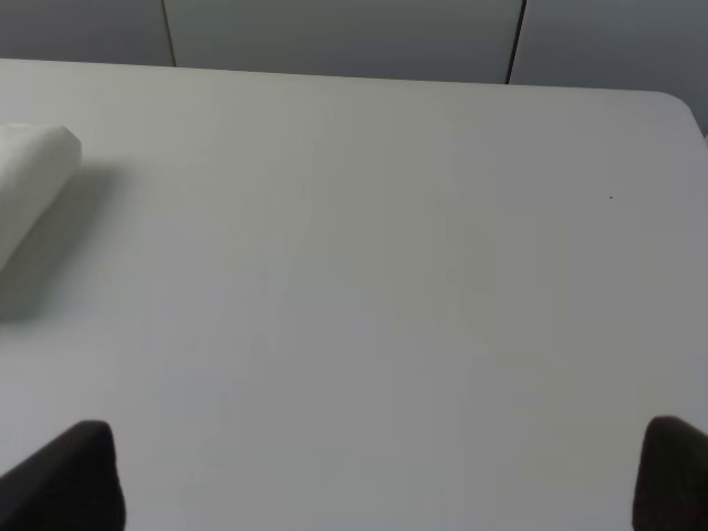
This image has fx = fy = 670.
**Question:** What's the z-distance of the towel @ column 32, row 183 from the camera? (in cm)
**Answer:** Roughly 48.9 centimeters.

**Question:** Estimate the camera's range to the spot at column 631, row 22. (in cm)
**Answer:** Maybe 70.1 centimeters.

**Question:** Guess how far the spot at column 310, row 402 is from the lens. (in cm)
**Answer:** Roughly 41.6 centimeters from the viewpoint.

**Question:** what is distance of the spot at column 509, row 193 to the camera
(in cm)
**Answer:** Looks like 54.5 centimeters.

**Question:** camera to the spot at column 155, row 469 longer than camera to the spot at column 481, row 304? (yes/no)
**Answer:** No.

**Question:** Need depth of the spot at column 146, row 86 from the camera. (in cm)
**Answer:** About 62.1 centimeters from the camera.

**Question:** So how far is the spot at column 509, row 193 from the towel @ column 32, row 183? (in cm)
**Answer:** Straight line: 36.0 centimeters.

